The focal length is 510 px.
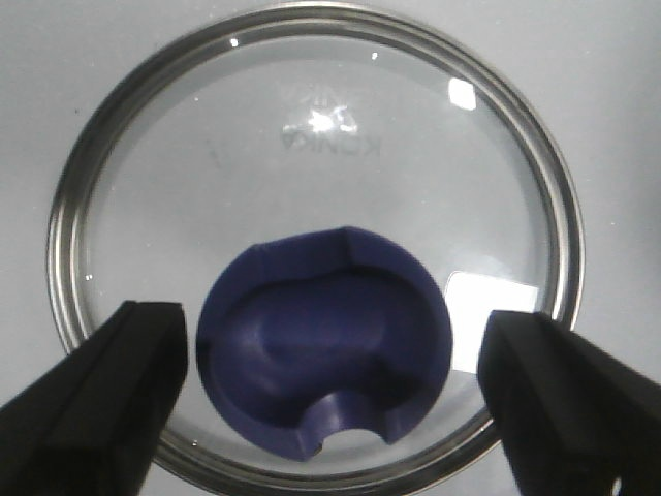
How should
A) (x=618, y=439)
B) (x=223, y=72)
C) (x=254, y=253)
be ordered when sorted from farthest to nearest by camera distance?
(x=223, y=72)
(x=254, y=253)
(x=618, y=439)

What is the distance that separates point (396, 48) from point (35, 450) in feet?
0.47

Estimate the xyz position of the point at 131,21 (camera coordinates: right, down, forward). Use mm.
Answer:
(-63, -65, 162)

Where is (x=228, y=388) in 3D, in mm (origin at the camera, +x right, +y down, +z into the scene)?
(-25, 39, 123)

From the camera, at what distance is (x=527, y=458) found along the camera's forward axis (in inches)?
3.24

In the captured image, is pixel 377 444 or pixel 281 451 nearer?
pixel 281 451

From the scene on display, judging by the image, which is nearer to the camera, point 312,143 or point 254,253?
point 254,253

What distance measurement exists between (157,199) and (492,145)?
0.12 meters

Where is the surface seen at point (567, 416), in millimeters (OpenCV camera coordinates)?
(35, 29, 76)

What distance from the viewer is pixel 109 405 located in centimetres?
7.4

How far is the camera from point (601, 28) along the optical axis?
167mm

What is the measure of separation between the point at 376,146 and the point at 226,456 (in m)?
0.13

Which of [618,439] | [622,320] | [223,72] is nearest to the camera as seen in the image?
[618,439]

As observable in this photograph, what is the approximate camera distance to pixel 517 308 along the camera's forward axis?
0.18 m

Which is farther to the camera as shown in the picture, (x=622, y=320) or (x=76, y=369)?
(x=622, y=320)

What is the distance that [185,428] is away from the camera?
19.0 cm

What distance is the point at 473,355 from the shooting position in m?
0.19

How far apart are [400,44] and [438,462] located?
0.489 feet

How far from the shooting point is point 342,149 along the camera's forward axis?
0.17 m

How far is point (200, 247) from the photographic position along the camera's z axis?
0.578 ft

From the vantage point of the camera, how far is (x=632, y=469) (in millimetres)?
69

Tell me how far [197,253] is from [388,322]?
0.262ft

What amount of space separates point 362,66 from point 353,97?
0.01 m
